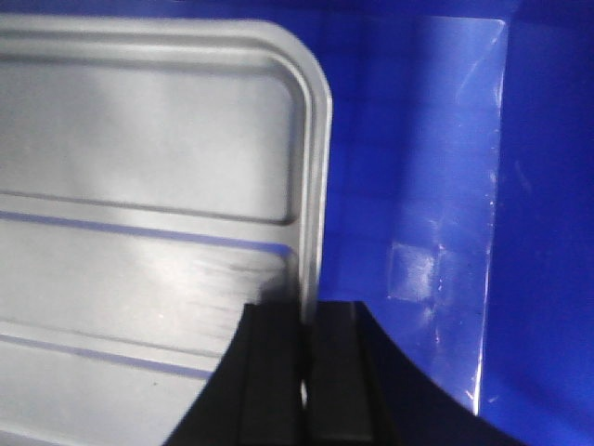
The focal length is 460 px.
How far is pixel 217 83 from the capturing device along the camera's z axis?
0.12m

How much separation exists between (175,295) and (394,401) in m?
0.08

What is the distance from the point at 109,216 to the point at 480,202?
215mm

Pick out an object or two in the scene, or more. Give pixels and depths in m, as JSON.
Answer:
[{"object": "box floor", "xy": [408, 139], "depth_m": 0.283}]

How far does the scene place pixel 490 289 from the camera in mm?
270

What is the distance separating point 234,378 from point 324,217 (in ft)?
0.16

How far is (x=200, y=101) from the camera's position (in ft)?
0.42

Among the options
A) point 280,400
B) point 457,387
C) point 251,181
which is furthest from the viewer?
point 457,387

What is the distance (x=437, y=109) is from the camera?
0.927ft

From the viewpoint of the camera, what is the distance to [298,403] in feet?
0.27

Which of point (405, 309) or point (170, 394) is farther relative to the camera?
point (405, 309)

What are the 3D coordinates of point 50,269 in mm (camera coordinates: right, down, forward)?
(-77, 19, 145)

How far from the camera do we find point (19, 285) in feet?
0.48

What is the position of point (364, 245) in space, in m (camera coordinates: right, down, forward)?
(0.040, 0.023, 0.276)

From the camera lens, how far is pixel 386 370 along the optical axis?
8.5 centimetres

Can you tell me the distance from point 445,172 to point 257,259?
0.18m

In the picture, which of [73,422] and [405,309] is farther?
[405,309]

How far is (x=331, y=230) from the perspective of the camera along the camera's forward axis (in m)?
0.28
